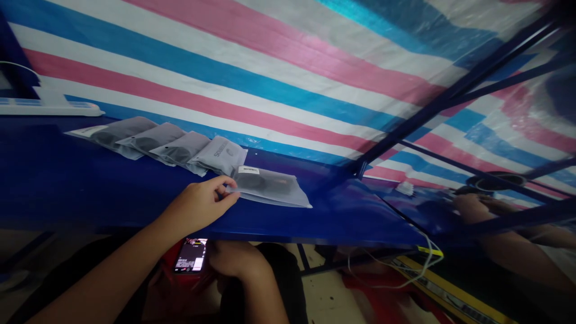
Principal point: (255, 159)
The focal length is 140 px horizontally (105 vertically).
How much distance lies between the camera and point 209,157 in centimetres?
31.9

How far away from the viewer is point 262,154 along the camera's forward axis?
66.1 cm

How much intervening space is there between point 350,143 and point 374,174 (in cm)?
35.4

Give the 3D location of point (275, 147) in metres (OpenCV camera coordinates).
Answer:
(0.085, -0.068, 0.598)

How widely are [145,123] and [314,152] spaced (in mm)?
616

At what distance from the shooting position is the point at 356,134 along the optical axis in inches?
22.63

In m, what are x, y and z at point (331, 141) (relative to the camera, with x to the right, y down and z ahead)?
(0.303, -0.095, 0.566)

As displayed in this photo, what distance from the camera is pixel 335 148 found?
0.60m

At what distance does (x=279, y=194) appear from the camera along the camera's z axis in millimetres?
302

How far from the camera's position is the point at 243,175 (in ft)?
1.02

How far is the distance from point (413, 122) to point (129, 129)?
860mm

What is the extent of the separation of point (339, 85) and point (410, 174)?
780 mm

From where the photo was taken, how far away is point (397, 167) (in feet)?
2.39

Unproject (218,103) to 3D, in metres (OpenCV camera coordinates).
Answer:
(-0.121, -0.242, 0.459)

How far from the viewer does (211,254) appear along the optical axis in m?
0.26

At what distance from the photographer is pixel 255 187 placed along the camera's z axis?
29.8cm

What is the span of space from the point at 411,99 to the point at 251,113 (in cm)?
50.8

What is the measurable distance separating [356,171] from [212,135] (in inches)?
26.18
